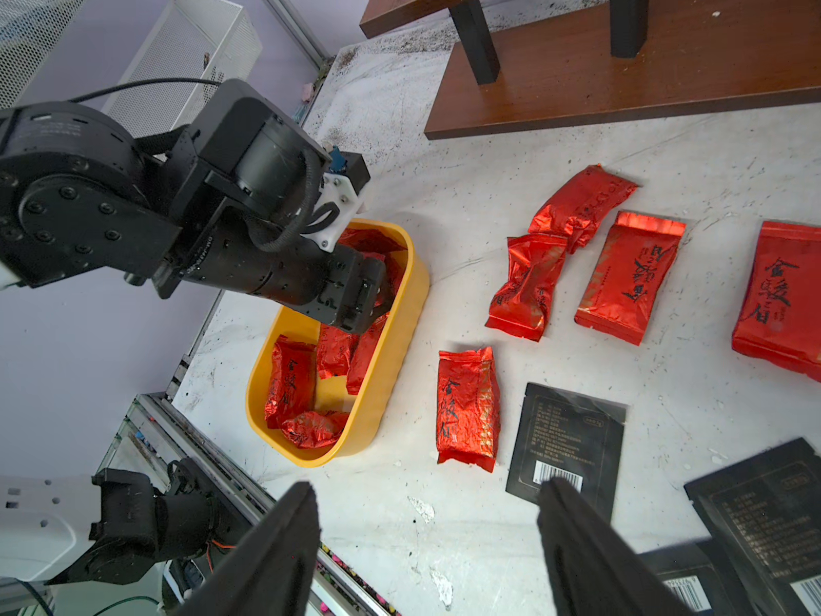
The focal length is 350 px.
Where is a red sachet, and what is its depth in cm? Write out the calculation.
Pixel: (792, 324)
Edges: (783, 367), (810, 227)
Size in the image = √((810 - 783)² + (367 - 227)²) = 143 px
Actual size ≈ 10.2 cm
Depth = focal length × actual size / size in the image = 350 × 10.2 / 143 = 25.0 cm
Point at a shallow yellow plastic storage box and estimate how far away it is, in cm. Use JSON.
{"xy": [293, 326], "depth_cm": 42.5}
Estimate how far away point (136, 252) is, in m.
0.184
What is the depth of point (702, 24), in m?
0.336
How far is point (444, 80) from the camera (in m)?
0.492
